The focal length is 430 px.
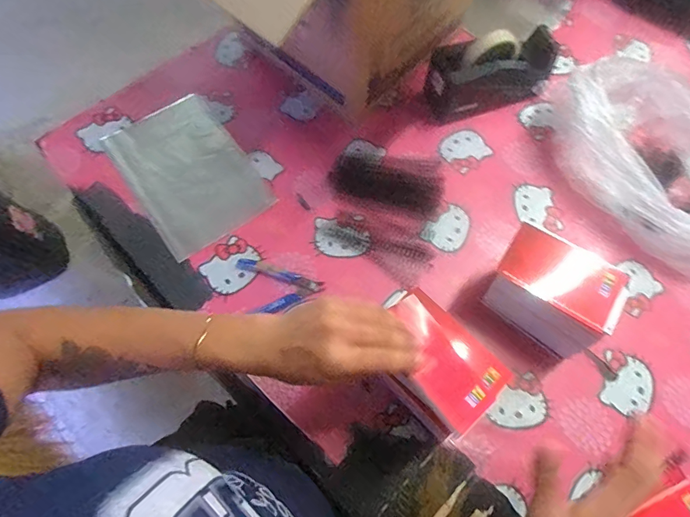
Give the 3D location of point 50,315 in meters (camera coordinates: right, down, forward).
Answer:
(-0.254, 0.050, 0.387)

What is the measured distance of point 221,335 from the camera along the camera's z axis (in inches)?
15.66

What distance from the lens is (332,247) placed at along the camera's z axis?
63.6 centimetres

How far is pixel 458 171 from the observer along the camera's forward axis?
68.5 centimetres

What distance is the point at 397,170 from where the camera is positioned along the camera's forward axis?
0.682 m

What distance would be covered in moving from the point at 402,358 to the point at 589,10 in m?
0.856

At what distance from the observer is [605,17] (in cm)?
83.3

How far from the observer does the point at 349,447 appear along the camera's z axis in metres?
0.534

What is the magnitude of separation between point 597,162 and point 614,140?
0.123 ft

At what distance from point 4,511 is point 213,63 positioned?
2.300 ft

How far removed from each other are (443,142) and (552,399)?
415 mm

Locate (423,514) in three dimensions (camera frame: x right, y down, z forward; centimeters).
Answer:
(9.3, 30.1, 50.6)

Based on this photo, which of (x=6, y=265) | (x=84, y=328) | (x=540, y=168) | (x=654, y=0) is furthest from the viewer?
(x=6, y=265)

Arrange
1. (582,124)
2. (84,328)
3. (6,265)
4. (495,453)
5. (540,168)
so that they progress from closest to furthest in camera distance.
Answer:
(84,328) < (495,453) < (582,124) < (540,168) < (6,265)

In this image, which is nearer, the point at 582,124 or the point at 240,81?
the point at 582,124

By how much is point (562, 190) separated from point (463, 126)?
0.618 feet

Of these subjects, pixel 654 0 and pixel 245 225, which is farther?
pixel 654 0

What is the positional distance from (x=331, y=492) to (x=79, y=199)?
56.3 centimetres

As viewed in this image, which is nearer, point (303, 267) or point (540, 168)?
point (303, 267)

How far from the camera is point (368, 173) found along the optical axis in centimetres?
67.9

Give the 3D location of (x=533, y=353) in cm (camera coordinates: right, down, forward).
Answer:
(25.3, 12.8, 57.1)

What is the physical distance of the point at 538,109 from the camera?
2.420 ft

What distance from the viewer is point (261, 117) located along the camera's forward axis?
728mm
